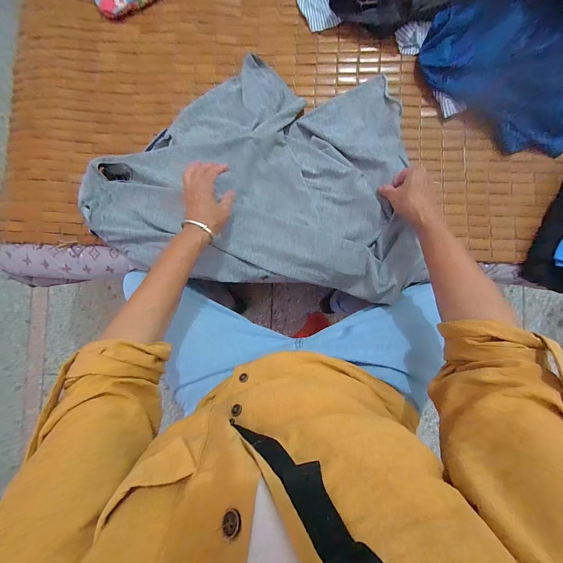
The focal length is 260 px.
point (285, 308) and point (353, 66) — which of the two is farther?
point (285, 308)

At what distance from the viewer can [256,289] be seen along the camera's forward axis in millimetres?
937

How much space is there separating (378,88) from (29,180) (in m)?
0.701

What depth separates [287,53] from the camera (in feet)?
1.719

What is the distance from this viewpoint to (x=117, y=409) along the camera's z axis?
246mm

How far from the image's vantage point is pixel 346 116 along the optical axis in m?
0.501

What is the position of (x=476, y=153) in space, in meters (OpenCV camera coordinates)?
(0.370, -0.242, 0.486)

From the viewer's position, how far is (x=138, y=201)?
47.9cm

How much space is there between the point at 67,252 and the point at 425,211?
64.9 centimetres

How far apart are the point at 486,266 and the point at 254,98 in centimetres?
54.1

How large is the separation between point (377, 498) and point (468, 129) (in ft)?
2.008

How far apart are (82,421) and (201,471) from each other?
0.129 meters

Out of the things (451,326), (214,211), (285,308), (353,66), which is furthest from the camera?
(285,308)

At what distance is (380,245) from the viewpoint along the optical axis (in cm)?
45.9

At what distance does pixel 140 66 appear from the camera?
52.8cm

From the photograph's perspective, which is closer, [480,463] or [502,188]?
[480,463]

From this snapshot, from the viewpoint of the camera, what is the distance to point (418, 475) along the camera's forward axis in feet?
0.623

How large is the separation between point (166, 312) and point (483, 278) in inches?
15.70

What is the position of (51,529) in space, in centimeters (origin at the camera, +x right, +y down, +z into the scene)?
(-14.5, 15.6, 16.2)

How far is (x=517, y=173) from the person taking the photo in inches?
18.76

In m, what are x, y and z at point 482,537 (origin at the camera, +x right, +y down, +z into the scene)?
(0.118, 0.150, 0.151)

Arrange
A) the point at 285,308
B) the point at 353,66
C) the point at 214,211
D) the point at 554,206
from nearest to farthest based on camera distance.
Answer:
the point at 214,211 → the point at 554,206 → the point at 353,66 → the point at 285,308

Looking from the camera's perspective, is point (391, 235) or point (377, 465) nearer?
point (377, 465)
